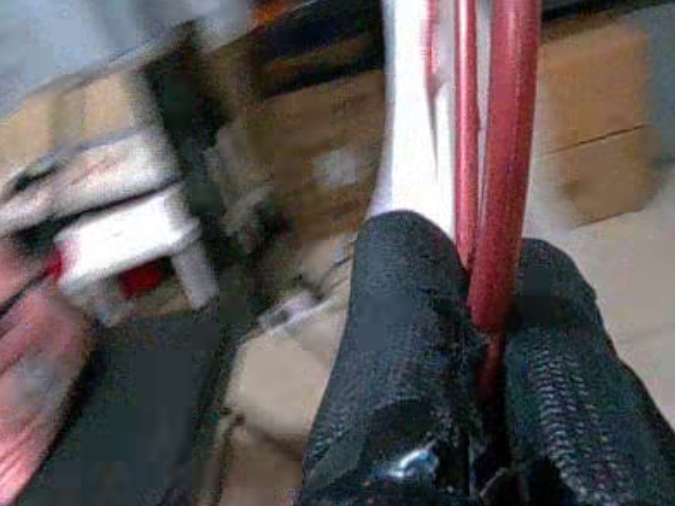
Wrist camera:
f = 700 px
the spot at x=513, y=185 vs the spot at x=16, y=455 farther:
The spot at x=16, y=455.
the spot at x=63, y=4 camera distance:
263 mm.
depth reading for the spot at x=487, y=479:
62 mm.
